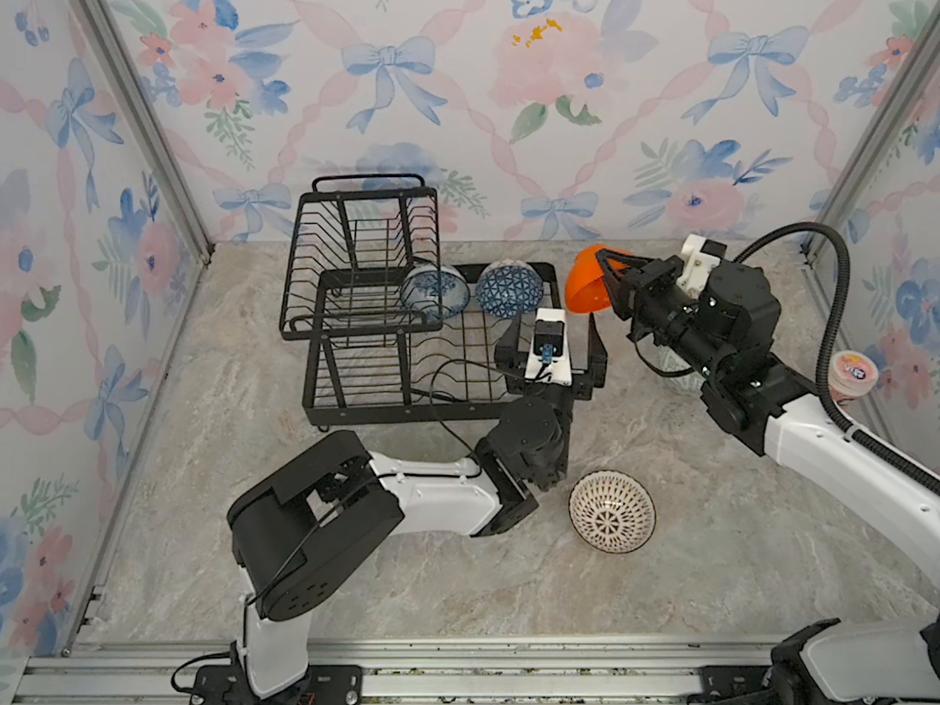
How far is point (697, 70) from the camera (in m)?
0.99
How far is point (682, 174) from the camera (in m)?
1.14
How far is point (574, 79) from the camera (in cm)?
100.3
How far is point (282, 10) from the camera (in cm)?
91.3
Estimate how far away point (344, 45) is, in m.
0.96
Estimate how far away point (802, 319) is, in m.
1.12
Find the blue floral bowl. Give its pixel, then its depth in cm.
(433, 293), 111.5 cm
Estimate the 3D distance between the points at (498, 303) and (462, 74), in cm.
38.0
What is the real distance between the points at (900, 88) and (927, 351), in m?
0.40
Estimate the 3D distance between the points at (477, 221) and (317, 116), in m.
0.34
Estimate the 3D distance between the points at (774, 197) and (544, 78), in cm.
49.9
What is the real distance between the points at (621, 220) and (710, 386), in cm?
64.4
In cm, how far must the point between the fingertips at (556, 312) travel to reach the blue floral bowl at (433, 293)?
36.8
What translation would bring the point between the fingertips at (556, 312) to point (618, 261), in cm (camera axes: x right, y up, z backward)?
7.0, 6.1, 3.2
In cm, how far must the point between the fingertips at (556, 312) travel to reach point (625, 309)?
10.2
